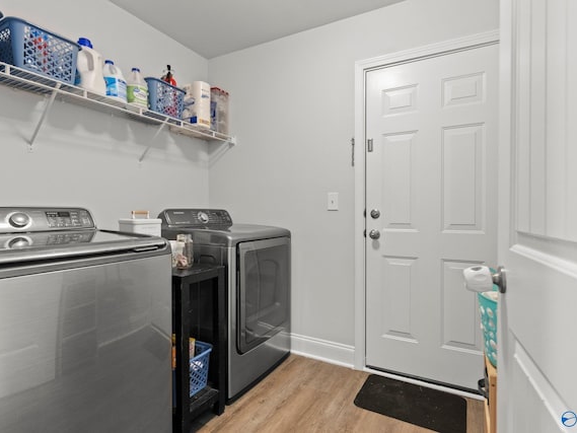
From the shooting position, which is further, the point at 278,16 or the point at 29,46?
the point at 278,16

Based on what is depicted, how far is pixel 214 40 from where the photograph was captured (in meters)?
2.50

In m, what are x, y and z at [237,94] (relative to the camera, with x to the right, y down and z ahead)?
(-0.42, -1.02, 2.67)

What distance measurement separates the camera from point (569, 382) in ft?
1.24

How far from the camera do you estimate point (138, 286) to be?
124 centimetres

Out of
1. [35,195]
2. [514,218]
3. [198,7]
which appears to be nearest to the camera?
[514,218]

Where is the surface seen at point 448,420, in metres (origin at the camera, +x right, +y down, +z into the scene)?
(0.85, 1.07, 1.63)

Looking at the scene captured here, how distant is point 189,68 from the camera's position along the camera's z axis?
2643 mm

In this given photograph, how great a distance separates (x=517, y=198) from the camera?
63 centimetres

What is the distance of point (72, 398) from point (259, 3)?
7.47 feet

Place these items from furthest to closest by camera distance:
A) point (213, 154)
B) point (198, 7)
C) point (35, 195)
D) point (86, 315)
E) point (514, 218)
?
point (213, 154) > point (198, 7) > point (35, 195) > point (86, 315) > point (514, 218)

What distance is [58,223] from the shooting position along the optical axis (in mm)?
1606

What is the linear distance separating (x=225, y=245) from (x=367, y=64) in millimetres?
1529

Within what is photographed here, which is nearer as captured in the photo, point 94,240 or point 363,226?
point 94,240

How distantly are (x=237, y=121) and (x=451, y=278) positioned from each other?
2008mm

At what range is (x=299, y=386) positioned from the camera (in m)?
1.97

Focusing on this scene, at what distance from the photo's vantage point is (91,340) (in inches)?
42.8

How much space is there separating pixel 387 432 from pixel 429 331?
0.67m

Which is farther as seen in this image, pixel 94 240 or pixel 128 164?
pixel 128 164

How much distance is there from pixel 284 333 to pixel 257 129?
161cm

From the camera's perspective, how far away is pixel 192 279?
156cm

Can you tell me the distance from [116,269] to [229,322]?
0.82 meters

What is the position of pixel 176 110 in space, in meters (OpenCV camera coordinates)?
(-0.77, -0.74, 2.22)
